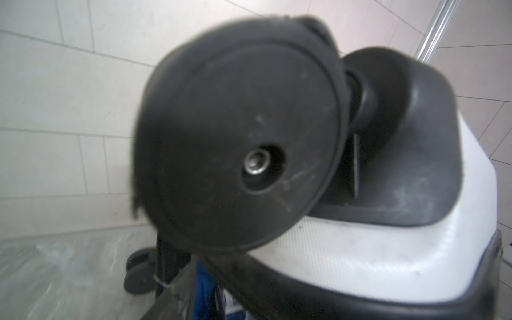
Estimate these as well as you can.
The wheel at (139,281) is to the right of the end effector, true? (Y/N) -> N
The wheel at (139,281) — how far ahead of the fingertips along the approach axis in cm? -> 11.5
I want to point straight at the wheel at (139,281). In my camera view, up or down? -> down
